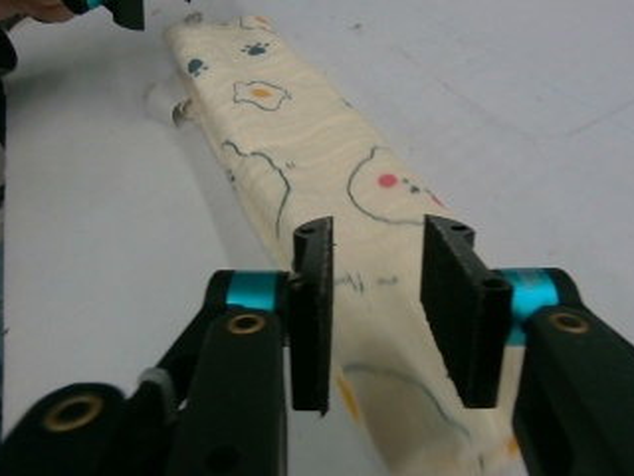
<question>Which is nearer in depth, point (121, 80) or point (70, 397)? Reply in plain English.</question>
<answer>Point (70, 397) is closest.</answer>
<question>Would you say point (8, 270) lies more than 40 centimetres from where the camera is? (Y/N)</question>
<answer>N</answer>
<question>What is the distance between the camera and point (379, 185)? [centimetres] Reply in plain English.</question>
<answer>18.1 centimetres, roughly.</answer>
<question>What's the depth of point (533, 145) in this frame? [centimetres] Reply in plain English.</question>
<answer>About 19.5 centimetres.</answer>
